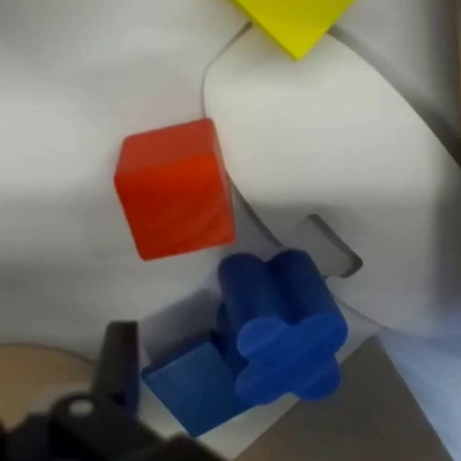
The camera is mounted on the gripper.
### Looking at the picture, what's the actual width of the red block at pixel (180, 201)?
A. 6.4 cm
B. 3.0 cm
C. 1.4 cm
B. 3.0 cm

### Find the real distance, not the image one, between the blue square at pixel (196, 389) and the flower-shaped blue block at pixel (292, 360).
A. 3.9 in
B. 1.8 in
B. 1.8 in

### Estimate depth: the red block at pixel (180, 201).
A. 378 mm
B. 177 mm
B. 177 mm

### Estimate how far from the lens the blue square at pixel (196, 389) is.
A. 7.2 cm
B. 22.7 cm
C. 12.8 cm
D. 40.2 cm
B. 22.7 cm

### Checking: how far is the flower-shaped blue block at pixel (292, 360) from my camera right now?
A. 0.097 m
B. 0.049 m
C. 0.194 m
C. 0.194 m

